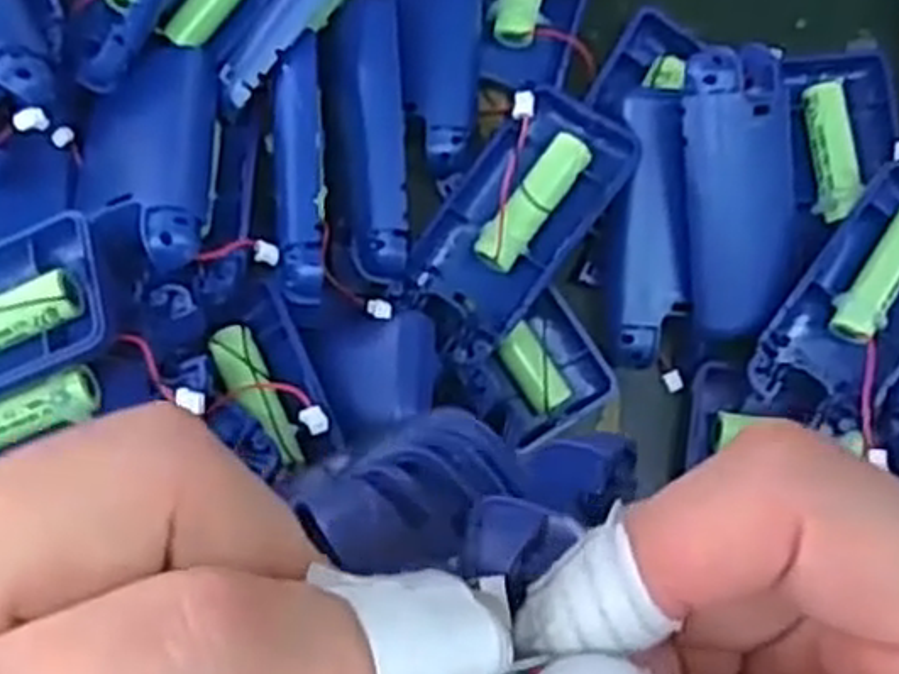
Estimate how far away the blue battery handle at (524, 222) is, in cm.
37.9
